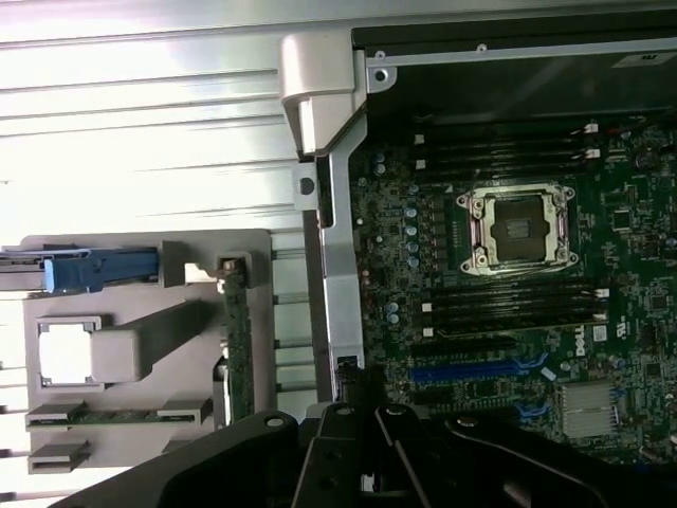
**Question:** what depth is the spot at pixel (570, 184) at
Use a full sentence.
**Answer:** The spot at pixel (570, 184) has a depth from the camera of 14 in.

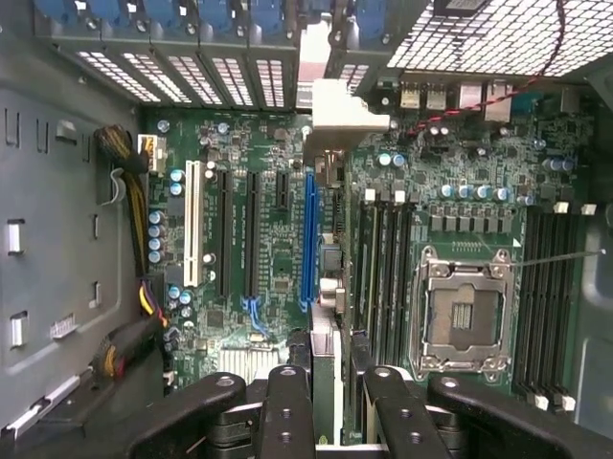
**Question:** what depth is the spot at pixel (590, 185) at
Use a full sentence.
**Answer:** The spot at pixel (590, 185) has a depth from the camera of 11 in.

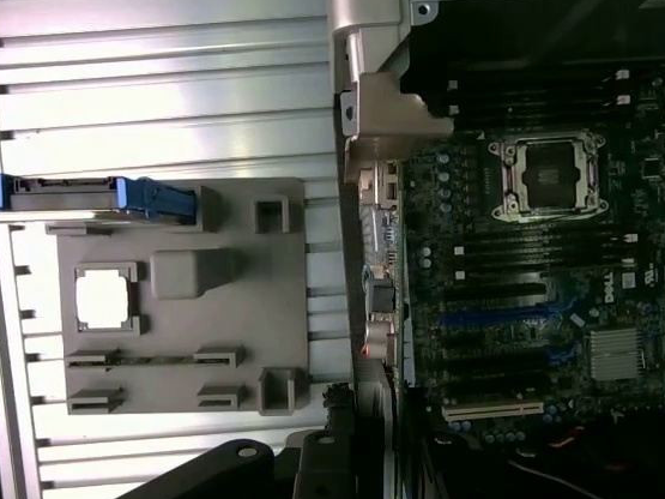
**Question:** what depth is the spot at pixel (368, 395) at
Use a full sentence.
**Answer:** The spot at pixel (368, 395) has a depth from the camera of 6 in.

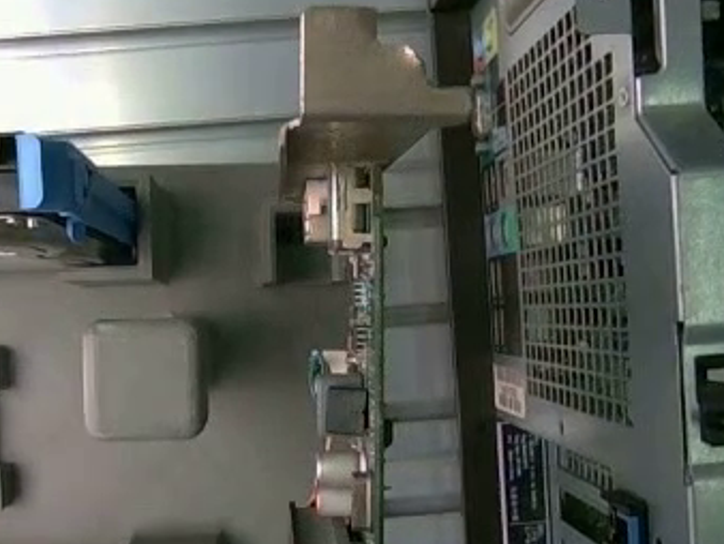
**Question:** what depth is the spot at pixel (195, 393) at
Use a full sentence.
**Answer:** The spot at pixel (195, 393) has a depth from the camera of 8 in.

